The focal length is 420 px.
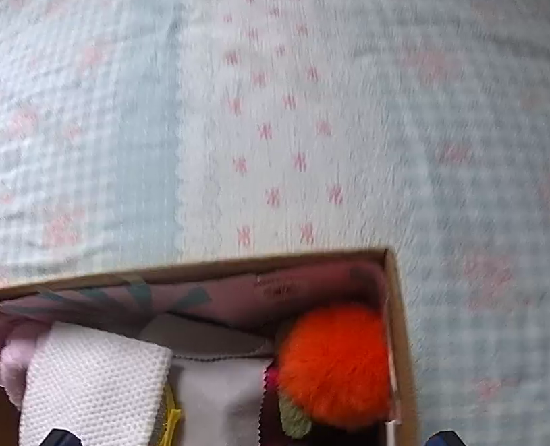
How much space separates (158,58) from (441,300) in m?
0.351

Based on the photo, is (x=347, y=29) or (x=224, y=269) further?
(x=347, y=29)

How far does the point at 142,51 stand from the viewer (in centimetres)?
40.8

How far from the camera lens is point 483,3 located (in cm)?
36.7

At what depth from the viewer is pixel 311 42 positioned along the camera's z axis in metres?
0.374

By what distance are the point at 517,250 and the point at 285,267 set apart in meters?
0.191

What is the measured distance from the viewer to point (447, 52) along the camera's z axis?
1.142 ft

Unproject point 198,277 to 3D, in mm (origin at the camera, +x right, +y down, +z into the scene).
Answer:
(-40, 28, 213)

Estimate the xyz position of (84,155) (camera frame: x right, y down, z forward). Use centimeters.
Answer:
(-18.3, -7.4, 37.5)

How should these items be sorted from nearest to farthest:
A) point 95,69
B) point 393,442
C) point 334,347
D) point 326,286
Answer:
point 393,442
point 334,347
point 326,286
point 95,69

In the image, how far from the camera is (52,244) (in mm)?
347

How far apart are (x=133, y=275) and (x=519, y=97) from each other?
1.154 feet

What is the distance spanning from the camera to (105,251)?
0.334m

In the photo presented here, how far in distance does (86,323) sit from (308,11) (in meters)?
0.359

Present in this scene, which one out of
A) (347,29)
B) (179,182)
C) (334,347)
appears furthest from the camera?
(347,29)

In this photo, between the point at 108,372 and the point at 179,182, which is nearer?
the point at 108,372

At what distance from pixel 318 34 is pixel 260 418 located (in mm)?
342

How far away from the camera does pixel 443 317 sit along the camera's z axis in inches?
10.65

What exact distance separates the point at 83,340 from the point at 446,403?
24.9 centimetres

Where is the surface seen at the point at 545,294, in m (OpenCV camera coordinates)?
(0.205, 0.041, 0.261)

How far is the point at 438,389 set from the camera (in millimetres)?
253

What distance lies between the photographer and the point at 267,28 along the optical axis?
0.388 meters
